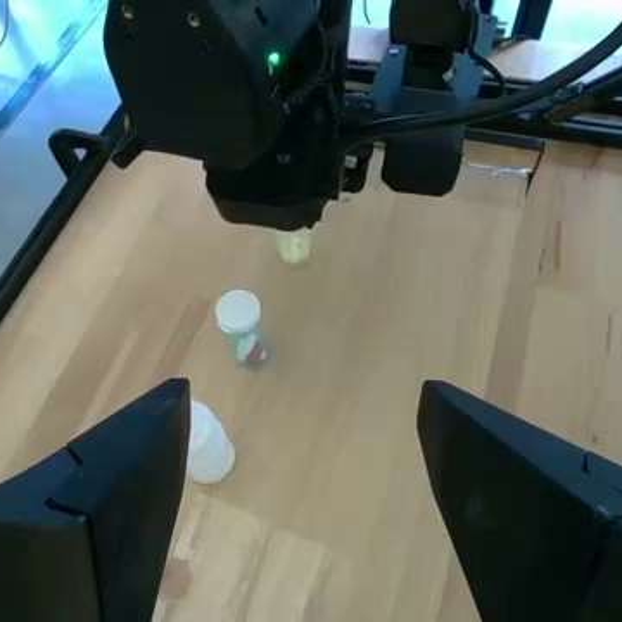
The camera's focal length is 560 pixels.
<question>Suppose a haze effect is added that grows stronger toward the bottom of the picture; which of the white cap at x=239, y=303 or the white bottle at x=211, y=456 looks hazier?
[1] the white cap
[2] the white bottle</question>
<answer>2</answer>
<question>Would taping a card over the right half of the image leave the white bottle at x=211, y=456 mostly uncovered?
[1] yes
[2] no</question>
<answer>1</answer>
